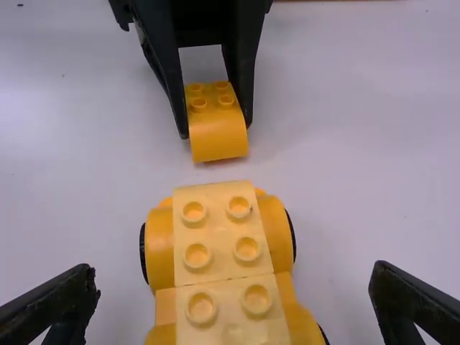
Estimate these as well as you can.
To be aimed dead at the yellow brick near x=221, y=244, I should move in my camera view up.
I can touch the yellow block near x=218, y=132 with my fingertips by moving 8 mm left, 26 mm up and 81 mm forward.
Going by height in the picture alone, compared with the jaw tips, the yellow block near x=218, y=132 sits higher.
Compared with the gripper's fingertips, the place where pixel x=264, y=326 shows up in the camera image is lower.
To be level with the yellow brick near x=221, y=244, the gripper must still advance 6 mm.
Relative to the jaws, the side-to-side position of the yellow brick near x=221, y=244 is 4 mm left.
